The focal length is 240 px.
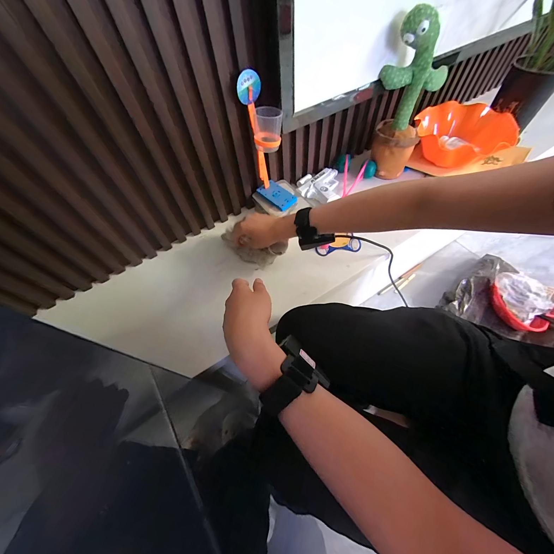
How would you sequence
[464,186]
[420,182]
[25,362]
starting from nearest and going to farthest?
1. [464,186]
2. [420,182]
3. [25,362]

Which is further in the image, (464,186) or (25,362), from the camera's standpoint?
(25,362)

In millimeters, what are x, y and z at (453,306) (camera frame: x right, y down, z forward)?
(534, 90, 719)

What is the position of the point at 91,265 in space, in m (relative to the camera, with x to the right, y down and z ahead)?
(-0.412, -0.026, 0.528)

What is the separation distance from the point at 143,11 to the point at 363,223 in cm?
41.2

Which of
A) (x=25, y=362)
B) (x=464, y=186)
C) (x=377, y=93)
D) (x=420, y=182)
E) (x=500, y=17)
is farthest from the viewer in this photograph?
(x=500, y=17)

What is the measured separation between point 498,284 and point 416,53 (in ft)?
2.294

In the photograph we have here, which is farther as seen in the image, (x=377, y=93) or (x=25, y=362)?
(x=377, y=93)

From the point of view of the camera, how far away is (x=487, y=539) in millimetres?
174

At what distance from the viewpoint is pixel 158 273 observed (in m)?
0.586

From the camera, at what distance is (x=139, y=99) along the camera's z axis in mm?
366

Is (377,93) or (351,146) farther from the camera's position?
(351,146)

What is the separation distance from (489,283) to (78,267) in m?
1.185

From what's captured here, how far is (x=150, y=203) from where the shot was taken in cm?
50.7

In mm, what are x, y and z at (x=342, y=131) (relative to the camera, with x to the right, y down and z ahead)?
(167, -372, 604)

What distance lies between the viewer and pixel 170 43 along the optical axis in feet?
1.135

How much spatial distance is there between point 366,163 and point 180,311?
0.591 m

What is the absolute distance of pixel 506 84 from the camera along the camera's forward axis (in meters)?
0.592

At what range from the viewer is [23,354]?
0.456m

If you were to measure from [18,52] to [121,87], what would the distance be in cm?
10.3

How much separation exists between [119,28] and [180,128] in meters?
0.134

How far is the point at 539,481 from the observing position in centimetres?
26.1

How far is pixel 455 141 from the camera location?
25.99 inches
